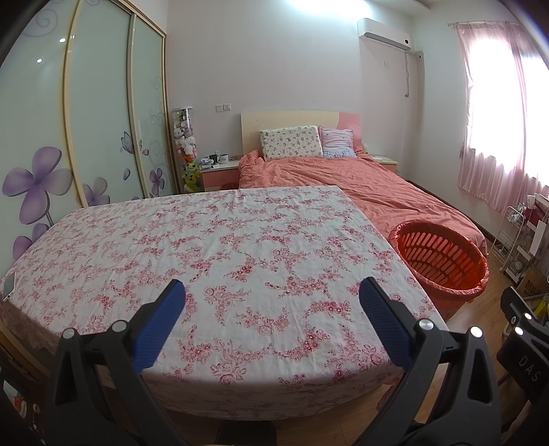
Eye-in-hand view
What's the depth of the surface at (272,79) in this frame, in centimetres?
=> 203.7 centimetres
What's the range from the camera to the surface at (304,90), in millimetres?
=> 2141 millimetres
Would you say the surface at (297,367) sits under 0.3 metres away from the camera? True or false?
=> True
